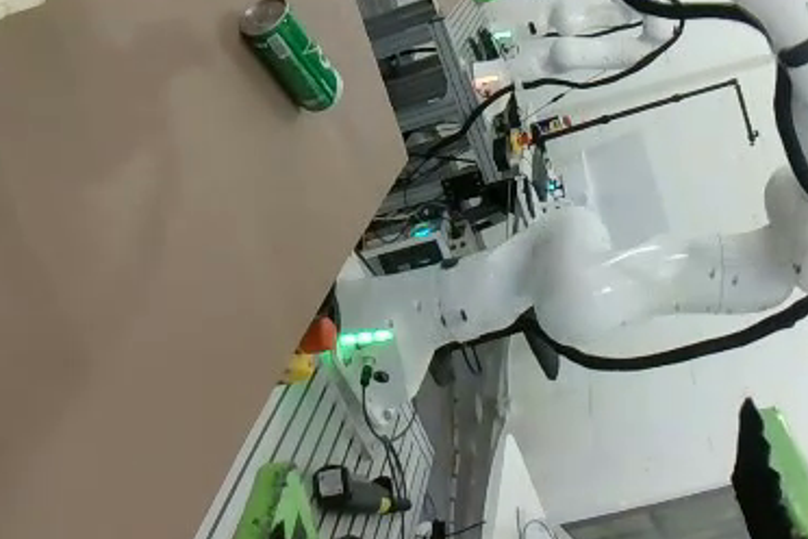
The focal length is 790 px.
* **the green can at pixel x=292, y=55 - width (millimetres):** 54
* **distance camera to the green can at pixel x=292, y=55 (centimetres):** 74.1
